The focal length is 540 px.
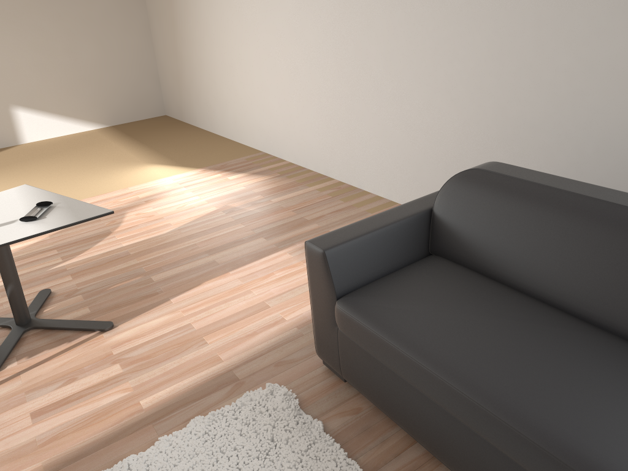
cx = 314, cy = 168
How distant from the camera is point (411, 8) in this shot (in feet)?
12.1

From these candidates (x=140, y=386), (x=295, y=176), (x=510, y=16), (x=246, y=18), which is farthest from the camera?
(x=246, y=18)

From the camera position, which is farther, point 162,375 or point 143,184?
point 143,184

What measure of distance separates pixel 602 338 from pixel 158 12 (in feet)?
24.0

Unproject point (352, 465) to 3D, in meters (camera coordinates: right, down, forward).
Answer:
(0.14, 1.07, 1.95)

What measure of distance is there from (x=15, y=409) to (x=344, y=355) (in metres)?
1.51

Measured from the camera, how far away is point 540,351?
177 centimetres

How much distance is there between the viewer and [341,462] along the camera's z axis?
1.96 meters

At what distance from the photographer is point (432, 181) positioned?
3929mm

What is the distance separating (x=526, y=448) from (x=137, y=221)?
142 inches

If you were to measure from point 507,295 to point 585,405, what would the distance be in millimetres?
582

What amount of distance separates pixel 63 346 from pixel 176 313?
599 millimetres

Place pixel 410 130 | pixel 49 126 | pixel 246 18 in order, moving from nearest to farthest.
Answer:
1. pixel 410 130
2. pixel 246 18
3. pixel 49 126

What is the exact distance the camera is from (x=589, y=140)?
9.38 feet

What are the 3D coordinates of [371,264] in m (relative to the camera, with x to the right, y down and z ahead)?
(0.25, 0.41, 2.33)

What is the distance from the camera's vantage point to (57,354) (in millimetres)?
2791

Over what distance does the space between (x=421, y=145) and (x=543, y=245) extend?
6.34ft

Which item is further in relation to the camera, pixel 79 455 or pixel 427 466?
pixel 79 455

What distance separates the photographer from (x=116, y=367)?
104 inches

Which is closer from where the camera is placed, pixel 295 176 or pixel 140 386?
pixel 140 386

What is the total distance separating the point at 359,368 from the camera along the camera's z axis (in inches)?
86.4

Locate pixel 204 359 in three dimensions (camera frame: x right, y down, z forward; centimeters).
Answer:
(-54, 94, 265)

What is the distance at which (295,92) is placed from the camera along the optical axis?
5.20 meters
